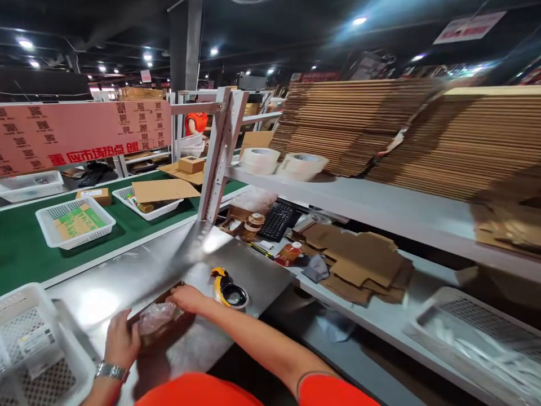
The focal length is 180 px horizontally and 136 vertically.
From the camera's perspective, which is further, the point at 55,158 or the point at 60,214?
the point at 60,214

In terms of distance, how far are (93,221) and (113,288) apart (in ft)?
1.585

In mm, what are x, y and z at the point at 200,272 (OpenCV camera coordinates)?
(-275, 412, 760)

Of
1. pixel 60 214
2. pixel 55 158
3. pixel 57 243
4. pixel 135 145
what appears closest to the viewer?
pixel 55 158

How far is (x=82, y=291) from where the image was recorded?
477 mm

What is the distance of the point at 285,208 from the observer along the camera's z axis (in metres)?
1.514

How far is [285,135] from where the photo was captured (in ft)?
2.717

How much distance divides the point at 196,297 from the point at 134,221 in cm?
70.1

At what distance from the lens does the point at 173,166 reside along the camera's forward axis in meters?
1.500

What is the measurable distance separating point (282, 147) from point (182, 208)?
27.72 inches

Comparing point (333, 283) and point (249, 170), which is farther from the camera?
point (333, 283)

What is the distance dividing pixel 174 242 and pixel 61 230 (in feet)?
2.138

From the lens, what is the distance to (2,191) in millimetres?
530

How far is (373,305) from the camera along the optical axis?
105.0 cm

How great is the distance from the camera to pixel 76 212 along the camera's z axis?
2.321 ft

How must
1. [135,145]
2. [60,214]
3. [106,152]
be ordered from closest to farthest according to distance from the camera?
[106,152]
[135,145]
[60,214]

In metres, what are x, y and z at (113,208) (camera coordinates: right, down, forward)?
(-1.008, 0.054, 0.926)

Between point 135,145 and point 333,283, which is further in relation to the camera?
point 333,283

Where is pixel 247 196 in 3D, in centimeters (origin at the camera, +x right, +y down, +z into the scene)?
(-12.0, -5.4, 115.3)

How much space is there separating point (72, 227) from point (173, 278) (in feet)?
2.265

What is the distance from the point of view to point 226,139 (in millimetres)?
696

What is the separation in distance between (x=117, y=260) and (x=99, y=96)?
4.391ft

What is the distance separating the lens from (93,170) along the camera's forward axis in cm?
121.7
